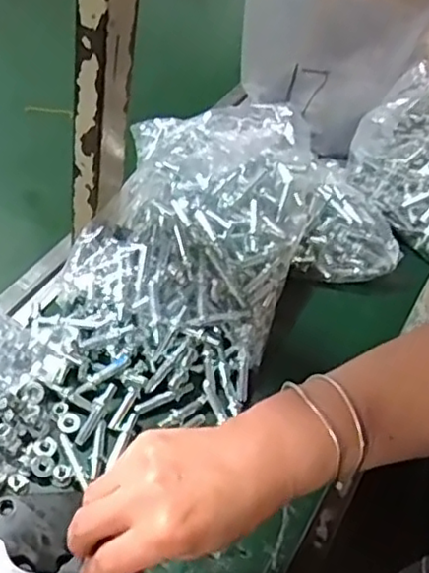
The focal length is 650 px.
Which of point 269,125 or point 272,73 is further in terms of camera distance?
point 272,73

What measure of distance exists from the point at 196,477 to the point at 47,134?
47.4 centimetres

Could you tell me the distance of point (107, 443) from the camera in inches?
18.72

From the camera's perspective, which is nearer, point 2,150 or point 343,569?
point 343,569

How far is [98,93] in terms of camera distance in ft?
1.46

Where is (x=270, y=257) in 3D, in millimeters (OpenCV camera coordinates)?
(45, -25, 565)

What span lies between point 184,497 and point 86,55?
0.29 meters

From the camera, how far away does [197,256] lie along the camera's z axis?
1.782 feet

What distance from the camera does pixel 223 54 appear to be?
44.40 inches

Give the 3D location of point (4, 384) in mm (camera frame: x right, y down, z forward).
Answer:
(-153, 71, 454)

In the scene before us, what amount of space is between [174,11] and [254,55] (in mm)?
448

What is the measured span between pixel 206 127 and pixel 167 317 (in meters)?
0.23

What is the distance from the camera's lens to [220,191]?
1.945ft

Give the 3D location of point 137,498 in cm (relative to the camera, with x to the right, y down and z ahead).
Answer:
(-4.1, 10.9, 33.0)

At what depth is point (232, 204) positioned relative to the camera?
57.8 cm

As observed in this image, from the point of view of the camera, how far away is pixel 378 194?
687 millimetres

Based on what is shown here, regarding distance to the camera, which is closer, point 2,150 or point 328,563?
point 328,563

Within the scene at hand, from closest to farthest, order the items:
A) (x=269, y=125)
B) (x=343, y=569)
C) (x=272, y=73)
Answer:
(x=343, y=569) → (x=269, y=125) → (x=272, y=73)

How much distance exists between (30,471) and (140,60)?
86.2 centimetres

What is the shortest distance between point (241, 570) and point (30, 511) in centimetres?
14.8

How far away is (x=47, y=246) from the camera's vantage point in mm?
602

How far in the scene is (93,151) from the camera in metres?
0.48

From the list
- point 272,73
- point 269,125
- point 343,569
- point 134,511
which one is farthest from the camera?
point 272,73
